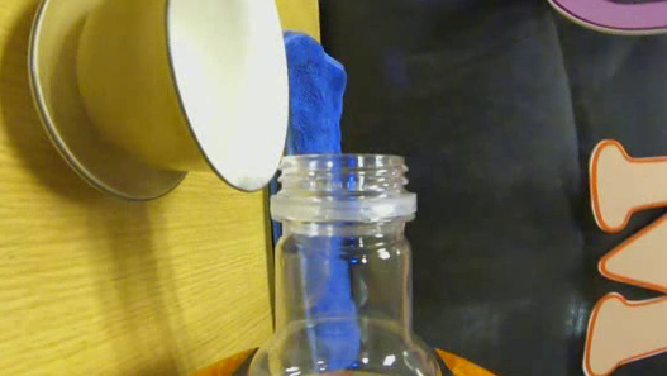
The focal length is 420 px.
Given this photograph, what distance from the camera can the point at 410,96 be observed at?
54.7cm

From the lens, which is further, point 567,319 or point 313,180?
point 567,319

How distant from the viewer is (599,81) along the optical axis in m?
0.458

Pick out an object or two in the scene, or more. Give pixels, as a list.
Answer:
- water bottle [341,371]

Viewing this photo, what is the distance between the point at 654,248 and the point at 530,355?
0.249 metres

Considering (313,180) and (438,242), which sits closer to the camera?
(313,180)

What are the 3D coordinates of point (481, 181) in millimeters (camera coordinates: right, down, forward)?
(199, -9, 516)

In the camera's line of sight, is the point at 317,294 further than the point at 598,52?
No

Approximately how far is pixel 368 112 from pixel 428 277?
0.279 m

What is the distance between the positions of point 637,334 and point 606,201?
0.785ft

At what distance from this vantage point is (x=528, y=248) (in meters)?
0.494

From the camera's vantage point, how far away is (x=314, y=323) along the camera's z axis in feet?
0.353

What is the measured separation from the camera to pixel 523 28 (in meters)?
0.494

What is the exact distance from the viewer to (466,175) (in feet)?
1.713

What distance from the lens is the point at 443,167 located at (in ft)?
1.744

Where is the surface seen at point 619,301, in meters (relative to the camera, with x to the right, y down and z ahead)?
(0.401, 0.187, 0.446)

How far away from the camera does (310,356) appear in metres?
0.106

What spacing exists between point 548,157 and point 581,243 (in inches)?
5.62
